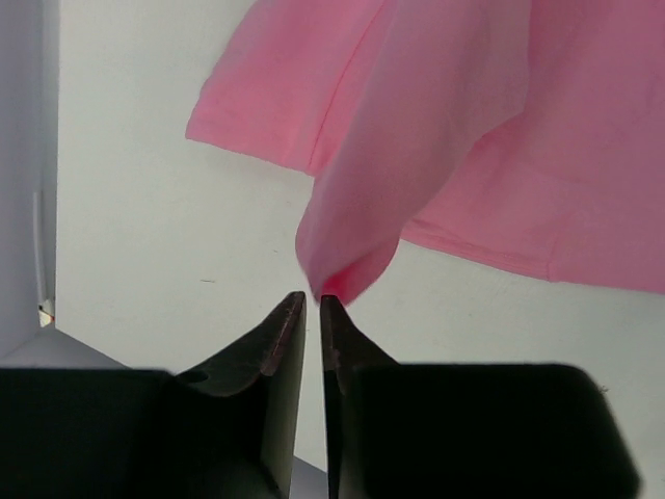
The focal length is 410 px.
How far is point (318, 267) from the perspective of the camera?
0.463 feet

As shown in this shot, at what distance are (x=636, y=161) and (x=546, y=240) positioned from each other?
7.5 centimetres

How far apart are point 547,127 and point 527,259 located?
0.099 metres

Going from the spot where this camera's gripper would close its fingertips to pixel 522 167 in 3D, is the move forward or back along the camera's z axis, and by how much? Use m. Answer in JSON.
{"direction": "forward", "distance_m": 0.138}

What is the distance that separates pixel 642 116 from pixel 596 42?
0.184 feet

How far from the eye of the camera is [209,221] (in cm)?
39.1

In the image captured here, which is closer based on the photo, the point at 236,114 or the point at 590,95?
the point at 590,95

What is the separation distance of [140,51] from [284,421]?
0.351m

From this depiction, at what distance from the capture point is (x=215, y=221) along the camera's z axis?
389 mm

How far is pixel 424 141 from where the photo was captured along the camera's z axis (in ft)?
0.515

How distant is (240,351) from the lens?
0.091 metres

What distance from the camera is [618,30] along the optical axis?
24.0 centimetres

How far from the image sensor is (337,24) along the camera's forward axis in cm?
28.0

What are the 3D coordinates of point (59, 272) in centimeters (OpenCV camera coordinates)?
(-32.4, 2.1, 48.6)

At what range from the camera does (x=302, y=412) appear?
0.468 m

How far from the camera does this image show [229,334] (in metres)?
0.447

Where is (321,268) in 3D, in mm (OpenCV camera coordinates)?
(-2, 4, 141)

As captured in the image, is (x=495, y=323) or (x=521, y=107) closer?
(x=521, y=107)

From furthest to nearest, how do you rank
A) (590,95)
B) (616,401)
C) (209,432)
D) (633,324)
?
(616,401) → (633,324) → (590,95) → (209,432)

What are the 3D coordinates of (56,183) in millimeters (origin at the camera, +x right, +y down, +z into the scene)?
(-292, -78, 432)

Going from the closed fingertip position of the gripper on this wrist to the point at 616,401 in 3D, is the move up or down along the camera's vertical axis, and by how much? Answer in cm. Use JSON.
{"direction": "down", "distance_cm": 10.9}

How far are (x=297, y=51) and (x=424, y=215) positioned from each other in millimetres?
156

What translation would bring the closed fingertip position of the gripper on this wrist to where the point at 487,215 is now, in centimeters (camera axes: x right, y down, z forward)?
(12.7, -4.7, 15.8)

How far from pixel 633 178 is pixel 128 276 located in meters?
0.473

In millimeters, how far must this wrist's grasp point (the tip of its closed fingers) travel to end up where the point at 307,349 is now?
288

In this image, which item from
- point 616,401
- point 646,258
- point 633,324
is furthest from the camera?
point 616,401
